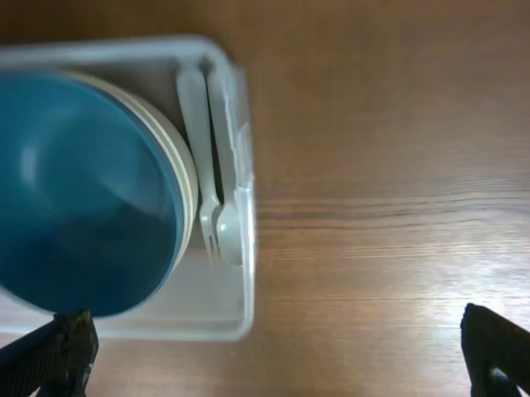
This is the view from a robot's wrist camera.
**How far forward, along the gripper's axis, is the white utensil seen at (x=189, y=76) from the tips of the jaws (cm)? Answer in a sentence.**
The white utensil seen at (x=189, y=76) lies ahead of the gripper tips, along the gripper axis, by 21.8 cm.

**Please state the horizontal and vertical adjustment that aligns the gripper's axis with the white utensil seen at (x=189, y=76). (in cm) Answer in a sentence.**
In the gripper's frame, pointing the fingers straight at the white utensil seen at (x=189, y=76) calls for a shift of 6.3 cm left and 4.0 cm up.

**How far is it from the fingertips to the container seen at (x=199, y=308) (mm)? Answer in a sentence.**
Right now, the container seen at (x=199, y=308) is 283 mm from the gripper tips.

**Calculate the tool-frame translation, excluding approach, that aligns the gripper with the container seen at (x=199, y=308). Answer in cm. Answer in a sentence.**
The sideways and vertical offset from the gripper's axis to the container seen at (x=199, y=308) is 7.1 cm left and 18.0 cm down.

